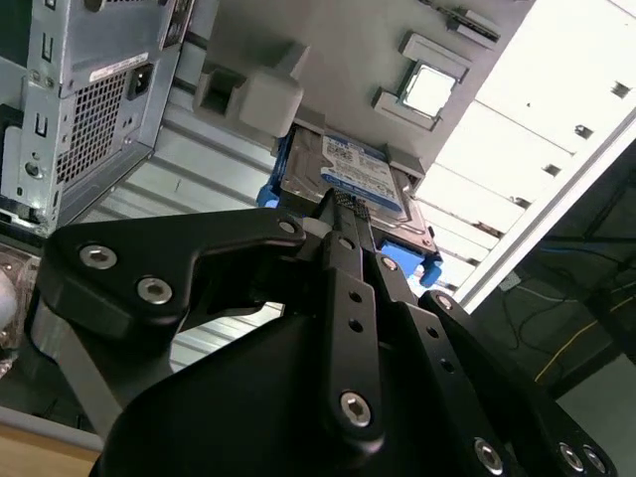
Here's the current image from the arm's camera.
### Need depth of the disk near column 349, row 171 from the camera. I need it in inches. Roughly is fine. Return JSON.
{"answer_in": 11}

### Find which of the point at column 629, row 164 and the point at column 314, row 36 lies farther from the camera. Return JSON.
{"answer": "point at column 629, row 164"}

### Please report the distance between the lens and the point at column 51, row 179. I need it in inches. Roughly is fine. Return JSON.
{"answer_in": 8}

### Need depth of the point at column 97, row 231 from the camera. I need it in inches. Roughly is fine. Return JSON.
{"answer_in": 3}

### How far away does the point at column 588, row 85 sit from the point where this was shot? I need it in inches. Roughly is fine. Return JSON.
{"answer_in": 13}

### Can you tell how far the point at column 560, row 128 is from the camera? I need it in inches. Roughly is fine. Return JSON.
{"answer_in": 14}

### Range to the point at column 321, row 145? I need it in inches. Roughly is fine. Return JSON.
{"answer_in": 12}

